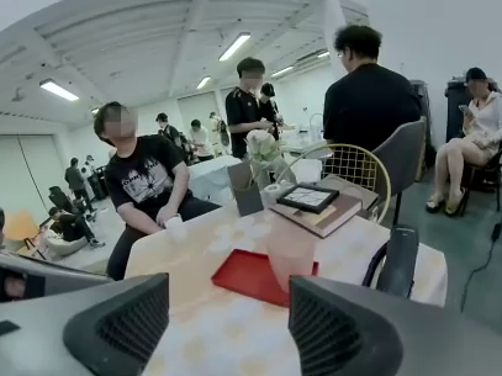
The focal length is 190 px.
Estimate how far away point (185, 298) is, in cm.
33.9
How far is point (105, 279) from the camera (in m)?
0.123
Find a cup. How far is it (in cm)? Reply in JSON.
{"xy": [294, 252], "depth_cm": 27.1}
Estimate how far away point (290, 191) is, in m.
0.579
